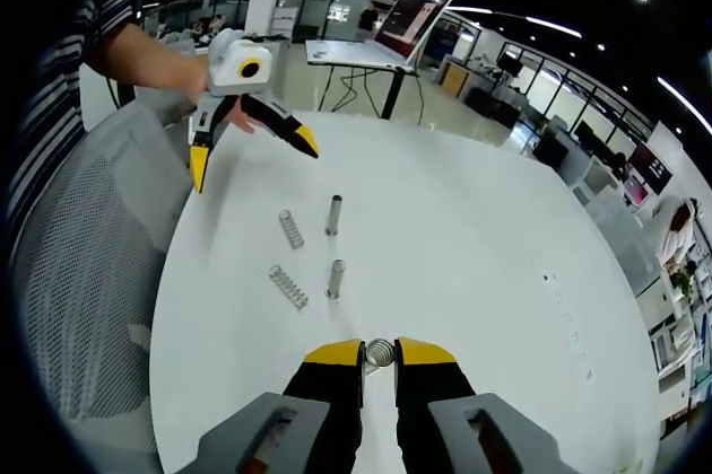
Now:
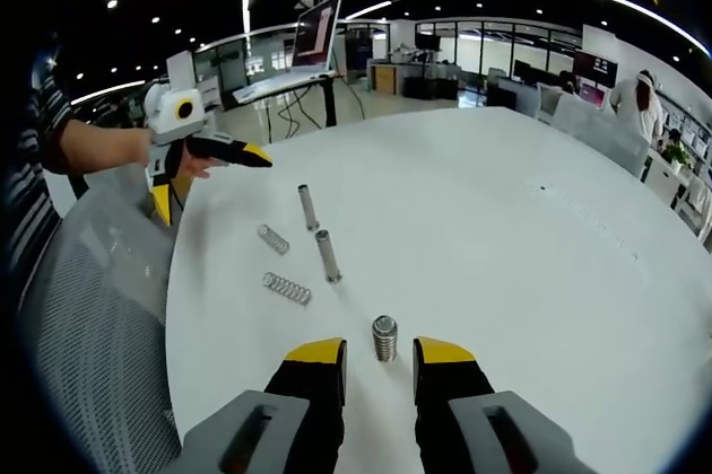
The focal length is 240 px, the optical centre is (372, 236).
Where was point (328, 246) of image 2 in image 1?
[339, 277]
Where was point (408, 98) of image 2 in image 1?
[467, 107]
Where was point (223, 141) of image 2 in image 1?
[278, 113]
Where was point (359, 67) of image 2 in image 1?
[435, 57]
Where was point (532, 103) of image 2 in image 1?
[579, 167]
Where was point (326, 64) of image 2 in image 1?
[407, 58]
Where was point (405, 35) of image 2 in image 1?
[491, 47]
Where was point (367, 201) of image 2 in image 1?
[389, 225]
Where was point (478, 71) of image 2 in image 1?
[543, 112]
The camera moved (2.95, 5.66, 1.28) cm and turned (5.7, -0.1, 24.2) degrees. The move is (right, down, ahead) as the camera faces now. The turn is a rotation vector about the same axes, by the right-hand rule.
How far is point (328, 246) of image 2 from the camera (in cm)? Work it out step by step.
In image 1: (339, 277)
Lens distortion: small
With the camera's turn undone = (339, 277) rotated by (-5.7, 0.1, -24.2) degrees = (364, 312)
Shift in y = 312 - 246 = 66 px
Pixels from centre = 312 - 236 = 76 px
Depth = (focal length * move down - pixels from centre * move ahead) / shift = (240 * 5.66 - 76 * 1.28) / 66 = (1358.4 - 97.28) / 66 = 1261.12 / 66 = 19.1 cm
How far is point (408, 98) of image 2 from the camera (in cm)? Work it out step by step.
In image 1: (467, 107)
Lens distortion: too large to triangulate
Estimated depth: about 421.5 cm
